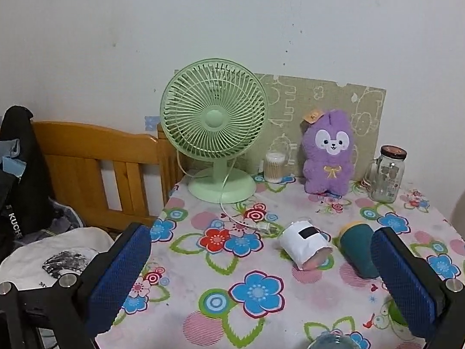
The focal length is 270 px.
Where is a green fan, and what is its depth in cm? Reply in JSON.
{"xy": [214, 102], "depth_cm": 49.2}
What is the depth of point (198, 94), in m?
0.49
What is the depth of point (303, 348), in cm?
26.8
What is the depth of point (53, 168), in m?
0.73
